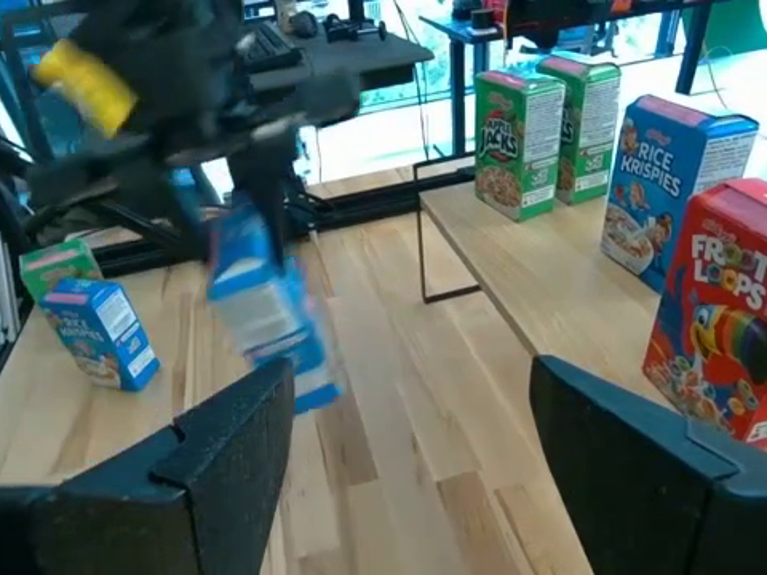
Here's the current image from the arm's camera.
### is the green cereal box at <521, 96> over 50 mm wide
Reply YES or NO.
YES

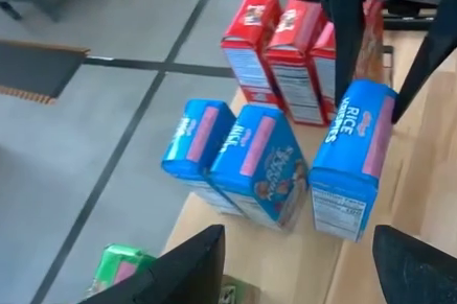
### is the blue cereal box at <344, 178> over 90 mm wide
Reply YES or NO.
NO

